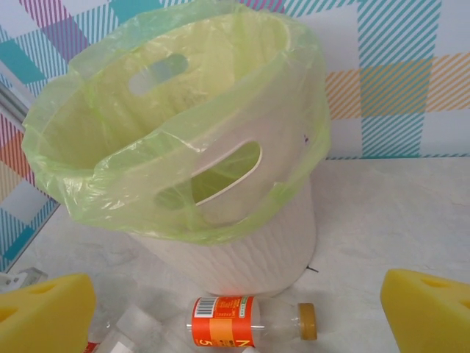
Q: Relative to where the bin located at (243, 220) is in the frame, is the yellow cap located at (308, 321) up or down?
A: down
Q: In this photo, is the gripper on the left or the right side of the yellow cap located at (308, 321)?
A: left
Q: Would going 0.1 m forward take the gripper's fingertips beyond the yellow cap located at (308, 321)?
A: No.
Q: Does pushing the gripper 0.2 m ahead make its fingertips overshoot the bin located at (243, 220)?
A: Yes.
